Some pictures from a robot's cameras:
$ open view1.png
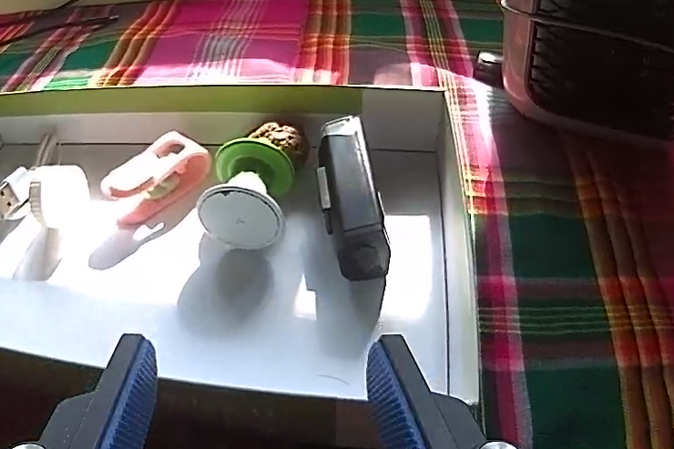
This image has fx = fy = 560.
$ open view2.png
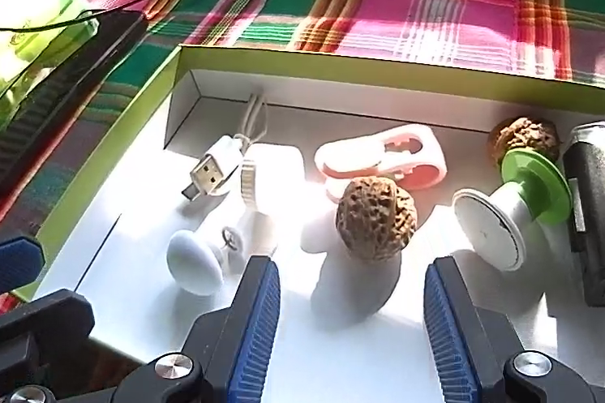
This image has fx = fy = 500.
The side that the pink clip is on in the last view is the right.
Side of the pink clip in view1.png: left.
